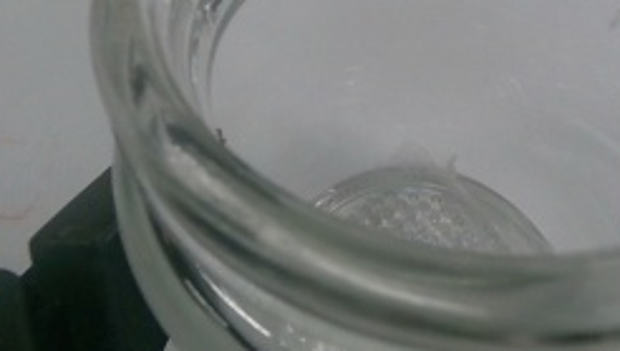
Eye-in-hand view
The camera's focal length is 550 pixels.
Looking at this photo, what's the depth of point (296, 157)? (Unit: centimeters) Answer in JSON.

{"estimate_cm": 15.7}

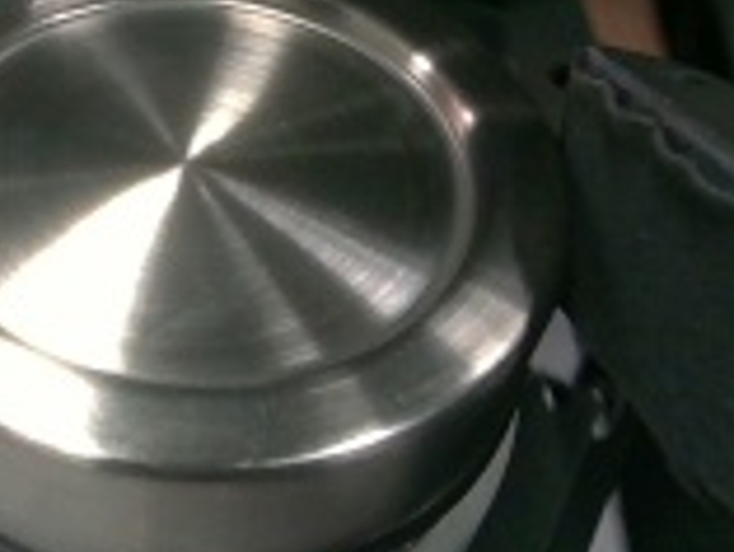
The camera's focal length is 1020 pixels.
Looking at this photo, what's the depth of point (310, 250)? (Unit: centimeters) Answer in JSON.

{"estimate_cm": 10.4}

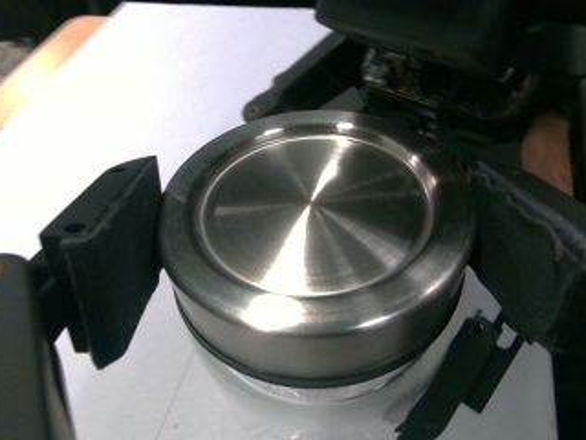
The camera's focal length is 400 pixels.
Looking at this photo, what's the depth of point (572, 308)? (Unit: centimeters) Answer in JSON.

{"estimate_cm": 7.0}

